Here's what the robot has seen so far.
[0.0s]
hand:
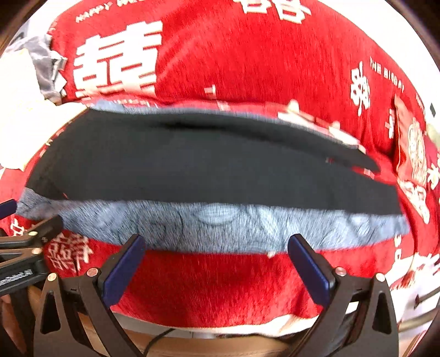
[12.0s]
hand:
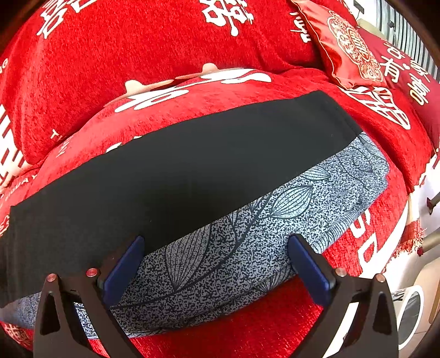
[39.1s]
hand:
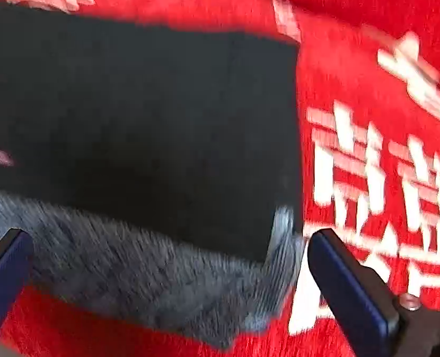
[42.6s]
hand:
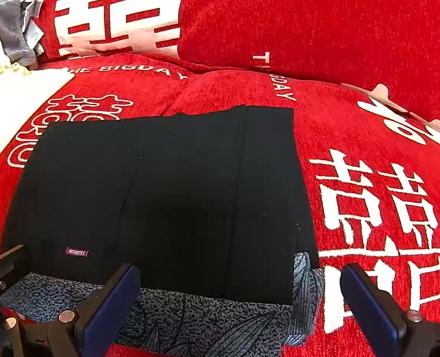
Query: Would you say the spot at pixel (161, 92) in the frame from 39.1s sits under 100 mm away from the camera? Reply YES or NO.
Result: NO
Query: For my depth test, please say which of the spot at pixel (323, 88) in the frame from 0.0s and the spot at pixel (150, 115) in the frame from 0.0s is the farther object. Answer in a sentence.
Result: As for the spot at pixel (323, 88) in the frame from 0.0s and the spot at pixel (150, 115) in the frame from 0.0s, the farther away is the spot at pixel (323, 88) in the frame from 0.0s.
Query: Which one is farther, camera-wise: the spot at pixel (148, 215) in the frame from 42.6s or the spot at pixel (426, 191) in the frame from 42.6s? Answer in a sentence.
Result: Of the two, the spot at pixel (148, 215) in the frame from 42.6s and the spot at pixel (426, 191) in the frame from 42.6s, the farther is the spot at pixel (426, 191) in the frame from 42.6s.
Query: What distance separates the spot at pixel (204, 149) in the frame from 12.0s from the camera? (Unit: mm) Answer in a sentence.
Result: The image puts the spot at pixel (204, 149) in the frame from 12.0s at a depth of 132 mm.
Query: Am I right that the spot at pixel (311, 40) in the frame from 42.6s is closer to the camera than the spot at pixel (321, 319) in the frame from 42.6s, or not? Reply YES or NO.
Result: NO
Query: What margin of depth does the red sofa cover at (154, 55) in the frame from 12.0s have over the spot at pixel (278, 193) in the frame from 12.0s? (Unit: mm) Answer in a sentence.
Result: The camera's distance to the red sofa cover at (154, 55) in the frame from 12.0s is greater than its distance to the spot at pixel (278, 193) in the frame from 12.0s by 161 mm.
